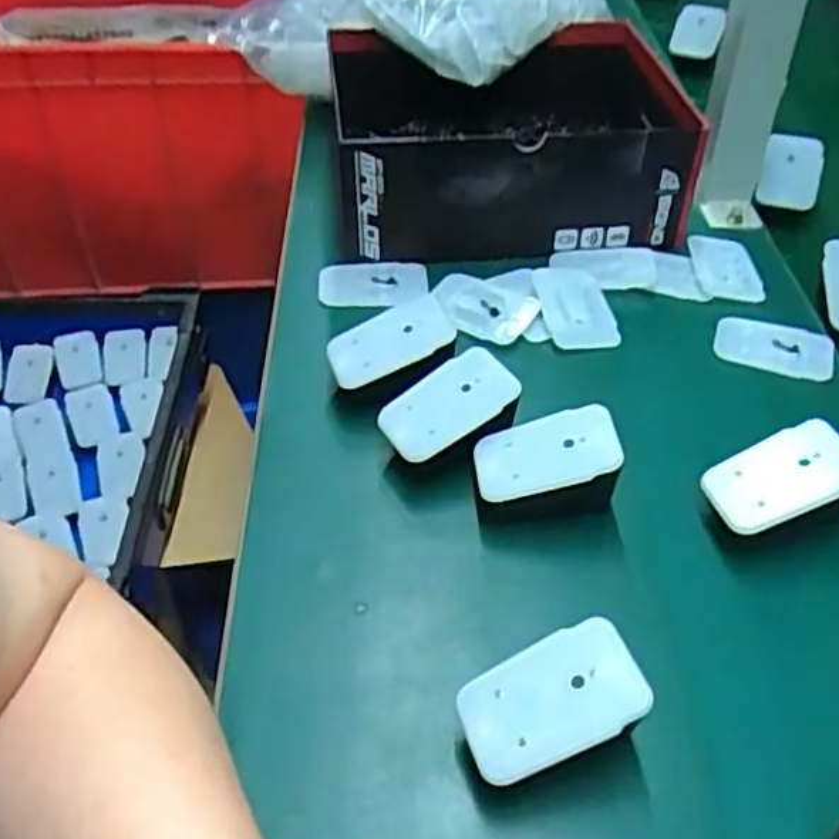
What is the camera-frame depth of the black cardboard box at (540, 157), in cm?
63.1
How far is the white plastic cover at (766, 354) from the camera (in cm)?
52.8
